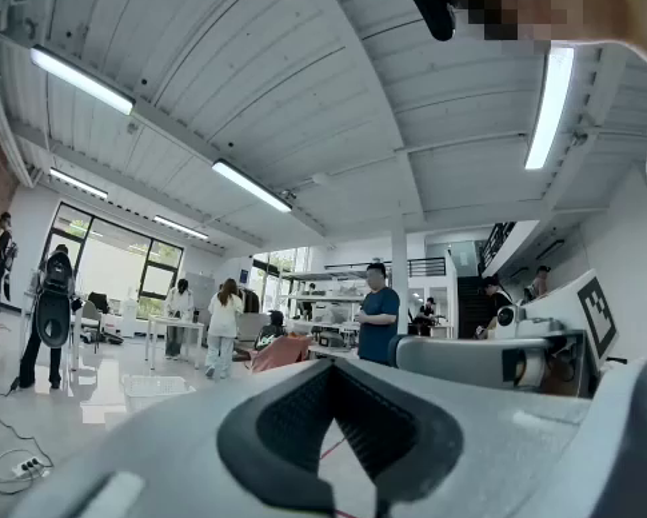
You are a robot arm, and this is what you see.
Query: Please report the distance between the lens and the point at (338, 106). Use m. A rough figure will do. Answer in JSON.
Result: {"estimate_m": 1.55}
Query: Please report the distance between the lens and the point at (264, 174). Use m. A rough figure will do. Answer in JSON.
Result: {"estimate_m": 2.58}
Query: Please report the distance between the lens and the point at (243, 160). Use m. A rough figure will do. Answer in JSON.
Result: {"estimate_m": 2.34}
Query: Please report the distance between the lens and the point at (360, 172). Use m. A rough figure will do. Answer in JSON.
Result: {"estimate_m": 2.39}
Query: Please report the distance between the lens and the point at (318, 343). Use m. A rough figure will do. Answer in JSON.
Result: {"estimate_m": 3.13}
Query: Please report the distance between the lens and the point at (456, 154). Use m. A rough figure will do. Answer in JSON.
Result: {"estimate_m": 1.82}
